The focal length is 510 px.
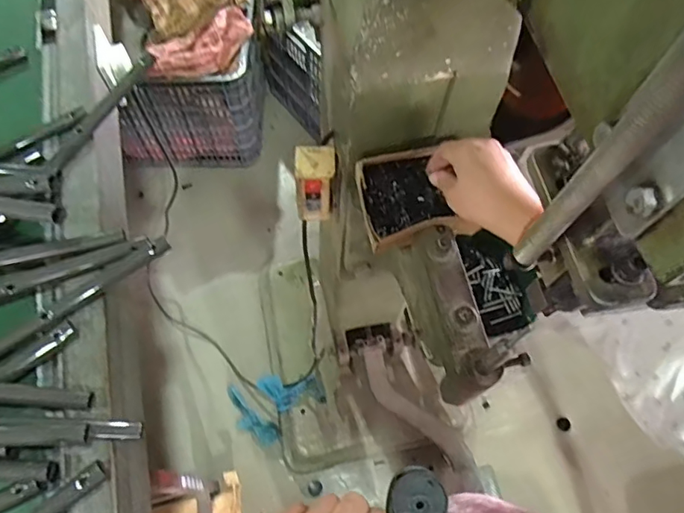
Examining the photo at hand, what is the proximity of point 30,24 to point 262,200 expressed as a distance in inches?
41.01

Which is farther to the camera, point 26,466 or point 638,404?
point 26,466

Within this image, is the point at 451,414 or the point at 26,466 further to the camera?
the point at 451,414

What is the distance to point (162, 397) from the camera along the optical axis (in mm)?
1334

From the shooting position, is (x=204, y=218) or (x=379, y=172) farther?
(x=204, y=218)

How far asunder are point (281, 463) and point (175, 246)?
681mm

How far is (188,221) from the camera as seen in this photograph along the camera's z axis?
1.682 meters

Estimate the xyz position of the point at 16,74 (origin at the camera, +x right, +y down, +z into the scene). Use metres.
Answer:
(-0.464, -0.259, 0.723)

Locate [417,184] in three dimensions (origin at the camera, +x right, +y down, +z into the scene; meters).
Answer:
(0.083, -0.079, 0.559)

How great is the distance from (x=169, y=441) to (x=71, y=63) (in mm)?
938

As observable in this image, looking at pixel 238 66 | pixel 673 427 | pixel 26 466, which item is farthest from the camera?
pixel 238 66

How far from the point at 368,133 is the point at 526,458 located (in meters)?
1.101

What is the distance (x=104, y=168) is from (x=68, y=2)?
0.311m

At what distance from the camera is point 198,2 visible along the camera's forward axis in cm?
138.7

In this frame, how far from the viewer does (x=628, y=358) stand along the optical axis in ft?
1.138

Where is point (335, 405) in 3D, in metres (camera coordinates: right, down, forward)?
(-0.017, 0.366, 1.248)

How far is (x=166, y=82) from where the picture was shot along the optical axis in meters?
1.329

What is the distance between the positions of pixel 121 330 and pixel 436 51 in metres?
0.455

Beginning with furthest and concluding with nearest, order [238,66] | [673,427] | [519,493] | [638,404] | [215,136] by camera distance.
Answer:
1. [215,136]
2. [238,66]
3. [519,493]
4. [638,404]
5. [673,427]

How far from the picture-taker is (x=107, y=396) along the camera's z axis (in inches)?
20.34

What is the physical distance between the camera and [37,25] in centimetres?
75.3

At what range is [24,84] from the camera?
28.32 inches

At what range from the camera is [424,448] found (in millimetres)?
1252
